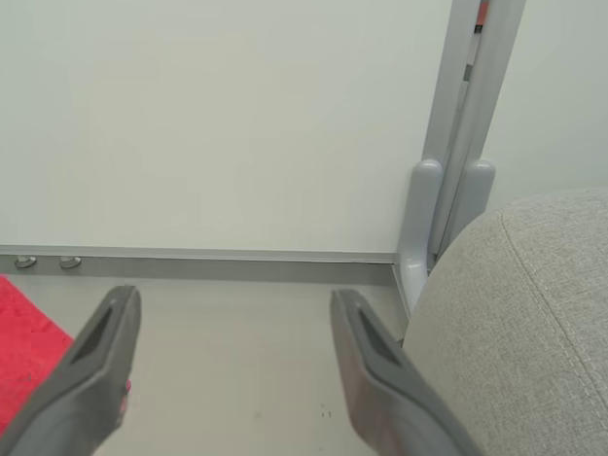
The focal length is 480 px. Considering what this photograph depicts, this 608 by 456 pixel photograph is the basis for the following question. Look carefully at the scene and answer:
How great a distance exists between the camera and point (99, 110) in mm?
605

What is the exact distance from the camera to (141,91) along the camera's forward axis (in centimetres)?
59.6

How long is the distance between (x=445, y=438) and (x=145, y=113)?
610mm

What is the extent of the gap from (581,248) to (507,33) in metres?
0.348

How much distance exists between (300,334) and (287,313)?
48 millimetres

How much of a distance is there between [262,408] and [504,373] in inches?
13.97

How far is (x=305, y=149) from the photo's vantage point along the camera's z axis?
2.131ft

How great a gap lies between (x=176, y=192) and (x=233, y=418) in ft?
1.055

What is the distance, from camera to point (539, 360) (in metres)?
0.282

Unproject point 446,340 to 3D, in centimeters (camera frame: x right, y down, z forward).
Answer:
(10.2, 8.3, 36.2)

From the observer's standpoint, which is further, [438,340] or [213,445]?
[213,445]

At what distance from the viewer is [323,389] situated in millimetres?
611

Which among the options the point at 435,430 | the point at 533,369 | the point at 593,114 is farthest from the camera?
the point at 593,114

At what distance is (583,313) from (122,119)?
0.544m

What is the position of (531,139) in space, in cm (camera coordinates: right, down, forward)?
(27.7, -10.7, 65.0)

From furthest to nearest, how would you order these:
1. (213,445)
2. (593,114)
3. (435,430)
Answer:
(593,114) > (213,445) > (435,430)

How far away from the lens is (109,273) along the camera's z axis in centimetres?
78.2

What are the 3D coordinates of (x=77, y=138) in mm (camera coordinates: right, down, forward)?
(-308, -124, 623)

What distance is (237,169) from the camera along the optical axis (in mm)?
661

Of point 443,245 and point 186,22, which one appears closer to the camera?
point 186,22

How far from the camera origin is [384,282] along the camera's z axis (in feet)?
2.589

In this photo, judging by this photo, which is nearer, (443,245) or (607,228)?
(607,228)

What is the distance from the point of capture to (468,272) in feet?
1.225
